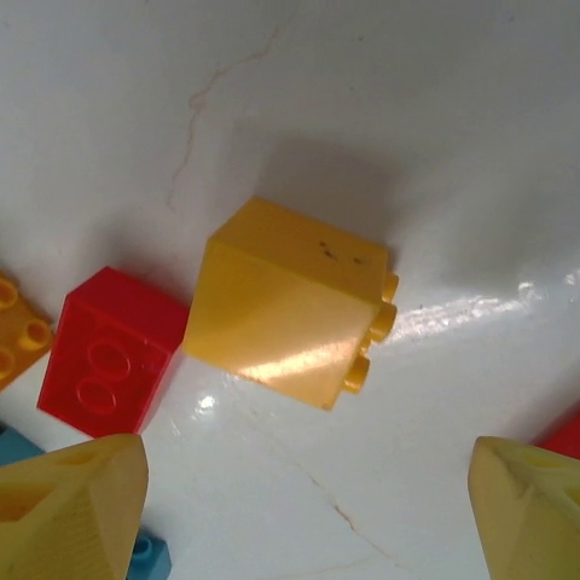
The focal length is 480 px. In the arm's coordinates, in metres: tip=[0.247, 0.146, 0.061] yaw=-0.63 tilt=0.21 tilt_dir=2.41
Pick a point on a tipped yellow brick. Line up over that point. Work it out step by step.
Tipped yellow brick: at (286, 303)
Spot straight below the gripper: (324, 402)
Gap right in the image ≈ -0.008 m
Gap up in the image ≈ 0.025 m
Image right, in the arm's axes = (cos(yaw), sin(yaw)) = (cos(-0.63), sin(-0.63)) = (0.808, -0.589)
Image up, in the arm's axes = (-sin(yaw), cos(yaw)) = (0.589, 0.808)
Move = gap right × image right + gap up × image up = -0.008 × (0.808, -0.589) + 0.025 × (0.589, 0.808) = (0.008, 0.025) m
Target = tip + move = (0.247, 0.146) + (0.008, 0.025) = (0.255, 0.171) m
Length of the move = √(0.008² + 0.025²) = 0.026 m
Lined up before moving (within 0.02 m)? 0.026 ≥ 0.02, so no
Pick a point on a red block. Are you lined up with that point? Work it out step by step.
Red block: at (112, 369)
Spot straight below the gripper: (324, 402)
Gap right in the image ≈ -0.062 m
Gap up in the image ≈ -0.007 m (measured parallel to the ground, though from here the point appears above the landing spot)
Image right, in the arm's axes = (cos(yaw), sin(yaw)) = (cos(-0.63), sin(-0.63)) = (0.808, -0.589)
Image up, in the arm's axes = (-sin(yaw), cos(yaw)) = (0.589, 0.808)
Move = gap right × image right + gap up × image up = -0.062 × (0.808, -0.589) + (-0.007) × (0.589, 0.808) = (-0.054, 0.031) m
Target = tip + move = (0.247, 0.146) + (-0.054, 0.031) = (0.193, 0.177) m
Length of the move = √((-0.054)² + 0.031²) = 0.062 m
Lined up (within 0.02 m)? 0.062 ≥ 0.02, so no
